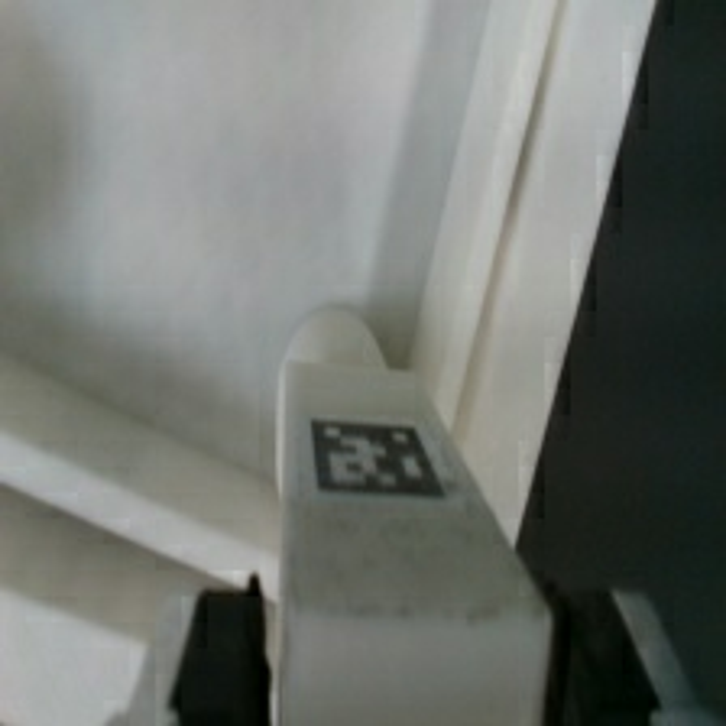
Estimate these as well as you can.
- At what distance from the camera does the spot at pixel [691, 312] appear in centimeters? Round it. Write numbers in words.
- Seventeen centimetres.
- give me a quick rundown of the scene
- A pale, boxy part with a printed tag sits between two dark gripper fingers at the bottom of the view. Behind it are a plain whitish surface and some pale bars or edges. The right side is a dark, featureless area.
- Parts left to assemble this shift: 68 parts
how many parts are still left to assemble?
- 68 parts
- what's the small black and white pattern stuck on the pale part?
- a square fiducial marker
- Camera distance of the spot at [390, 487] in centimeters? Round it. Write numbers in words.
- Eight centimetres.
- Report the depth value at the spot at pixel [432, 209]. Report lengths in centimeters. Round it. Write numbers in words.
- Fifteen centimetres.
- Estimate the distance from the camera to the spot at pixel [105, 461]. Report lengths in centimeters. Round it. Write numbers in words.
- Twelve centimetres.
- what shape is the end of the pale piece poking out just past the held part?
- It has a rounded, dome-like end.
